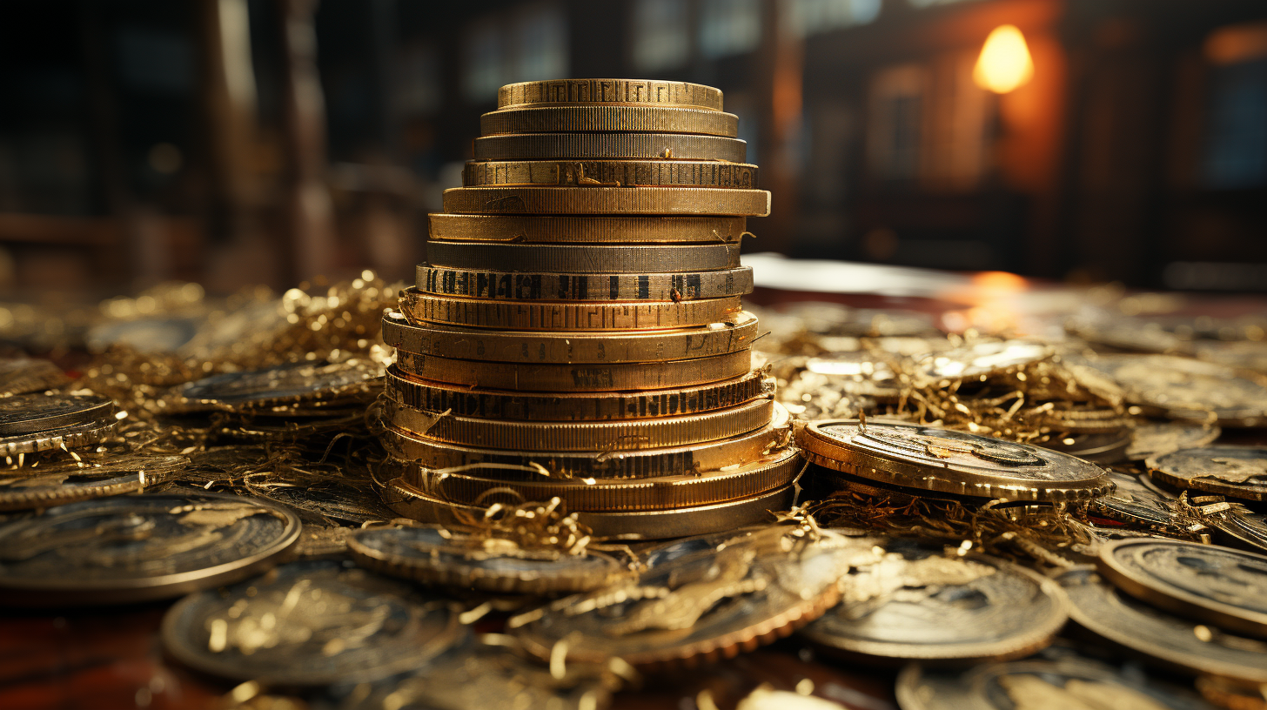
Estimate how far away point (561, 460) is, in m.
0.146
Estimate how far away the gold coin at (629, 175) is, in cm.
14.8
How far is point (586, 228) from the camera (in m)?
0.148
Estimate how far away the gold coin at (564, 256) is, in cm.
14.7
